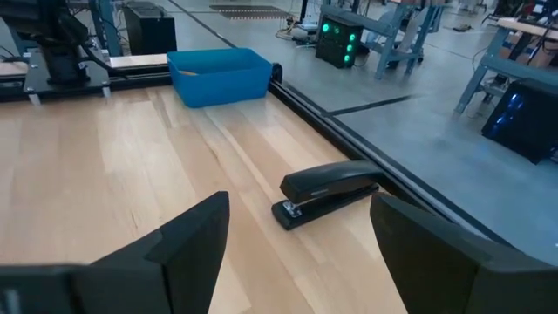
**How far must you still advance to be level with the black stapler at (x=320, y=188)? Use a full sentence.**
In the pointing direction, the distance still to close between the jaws and the black stapler at (x=320, y=188) is 194 mm.

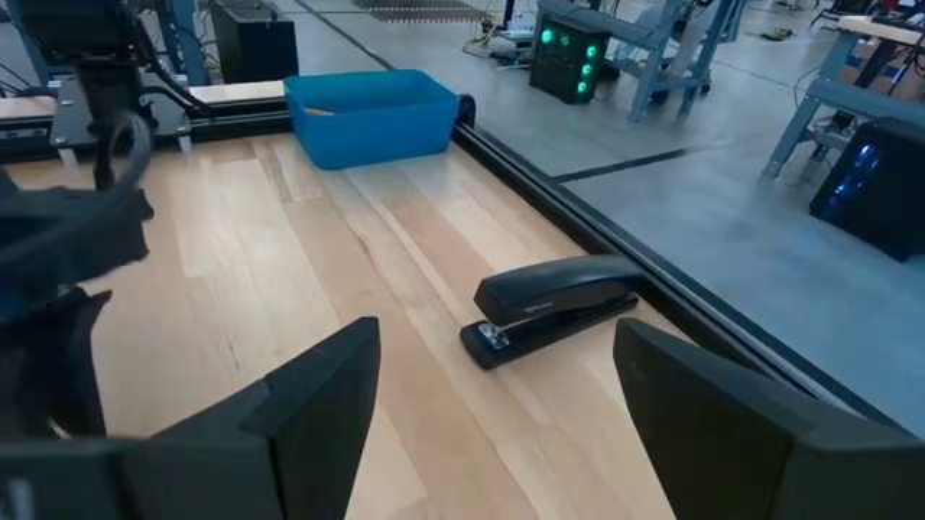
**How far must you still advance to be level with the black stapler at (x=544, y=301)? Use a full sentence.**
In the pointing direction, the distance still to close between the jaws and the black stapler at (x=544, y=301) is 197 mm.

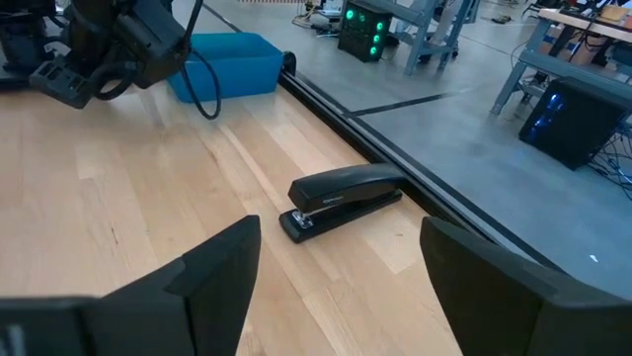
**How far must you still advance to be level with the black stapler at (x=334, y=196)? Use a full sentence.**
In the pointing direction, the distance still to close between the jaws and the black stapler at (x=334, y=196) is 195 mm.

